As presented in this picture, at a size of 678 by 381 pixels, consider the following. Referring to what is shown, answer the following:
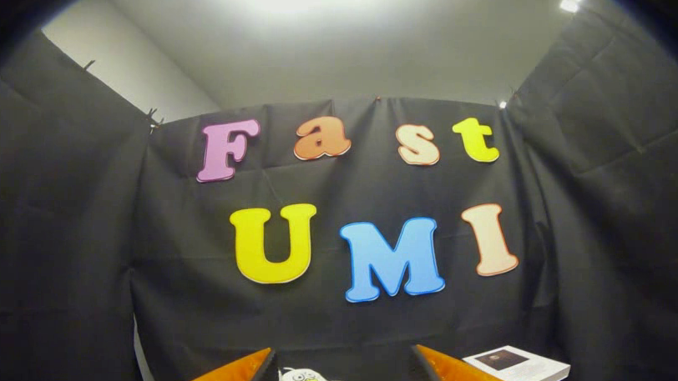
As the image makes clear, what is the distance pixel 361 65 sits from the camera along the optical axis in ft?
7.549

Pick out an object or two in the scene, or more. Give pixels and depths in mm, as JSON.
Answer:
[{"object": "book", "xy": [518, 367], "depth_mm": 377}]

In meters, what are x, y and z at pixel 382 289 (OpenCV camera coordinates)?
(0.150, 0.379, 0.857)

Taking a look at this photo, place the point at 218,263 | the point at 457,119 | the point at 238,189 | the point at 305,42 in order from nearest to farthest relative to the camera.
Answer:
the point at 218,263, the point at 238,189, the point at 457,119, the point at 305,42

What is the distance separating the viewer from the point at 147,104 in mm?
1680

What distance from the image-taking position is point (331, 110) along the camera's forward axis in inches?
48.98

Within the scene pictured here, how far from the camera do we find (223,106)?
2.797 metres

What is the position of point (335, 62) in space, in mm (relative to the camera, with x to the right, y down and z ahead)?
(-38, -1376, 2290)

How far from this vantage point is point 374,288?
858 millimetres

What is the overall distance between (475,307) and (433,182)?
0.563 meters

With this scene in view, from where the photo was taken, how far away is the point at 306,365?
734mm

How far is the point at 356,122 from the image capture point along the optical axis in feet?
3.895

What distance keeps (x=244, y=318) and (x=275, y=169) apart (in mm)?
672

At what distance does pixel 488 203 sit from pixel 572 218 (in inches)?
14.01

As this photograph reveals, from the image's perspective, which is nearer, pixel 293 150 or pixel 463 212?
pixel 463 212

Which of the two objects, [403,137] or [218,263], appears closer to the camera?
[218,263]

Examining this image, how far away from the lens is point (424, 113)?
4.009 feet

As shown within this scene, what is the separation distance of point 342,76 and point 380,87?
38.1cm
